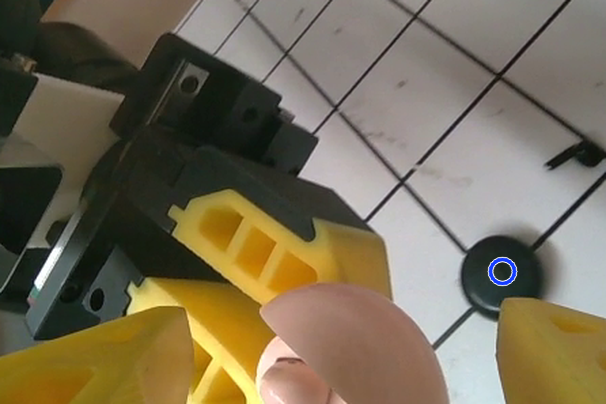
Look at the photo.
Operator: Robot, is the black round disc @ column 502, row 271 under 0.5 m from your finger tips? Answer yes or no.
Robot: Yes
